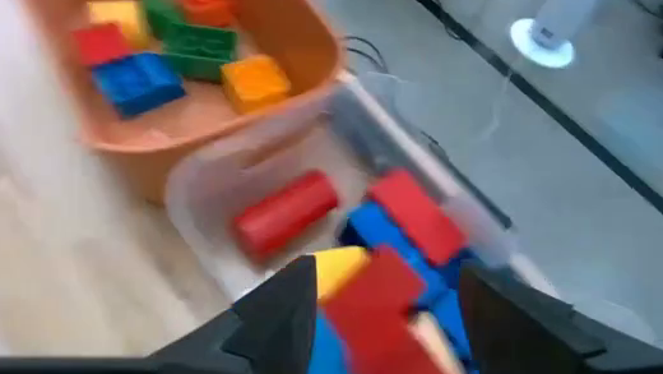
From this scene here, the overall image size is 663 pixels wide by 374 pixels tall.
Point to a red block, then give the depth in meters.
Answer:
(378,306), 0.186 meters

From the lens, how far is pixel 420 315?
0.202 metres

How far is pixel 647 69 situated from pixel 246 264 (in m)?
2.174

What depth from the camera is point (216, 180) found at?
0.702 ft

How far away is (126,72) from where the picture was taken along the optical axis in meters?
0.270

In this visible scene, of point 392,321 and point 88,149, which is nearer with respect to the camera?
point 392,321

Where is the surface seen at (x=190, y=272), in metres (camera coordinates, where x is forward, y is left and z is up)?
(0.238, 0.080, -0.049)

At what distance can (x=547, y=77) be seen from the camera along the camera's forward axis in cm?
163.0

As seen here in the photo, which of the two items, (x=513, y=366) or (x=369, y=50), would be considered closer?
(x=513, y=366)

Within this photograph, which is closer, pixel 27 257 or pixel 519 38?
pixel 27 257

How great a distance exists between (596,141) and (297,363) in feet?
5.672

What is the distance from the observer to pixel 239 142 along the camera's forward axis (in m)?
0.196

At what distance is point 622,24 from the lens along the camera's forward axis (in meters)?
1.920

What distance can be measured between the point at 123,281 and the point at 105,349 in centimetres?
3.6

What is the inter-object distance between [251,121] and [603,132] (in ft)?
5.601

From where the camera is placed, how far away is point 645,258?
1.262 metres

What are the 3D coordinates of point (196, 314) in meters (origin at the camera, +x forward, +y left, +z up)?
(0.226, 0.073, -0.069)

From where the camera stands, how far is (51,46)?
242mm
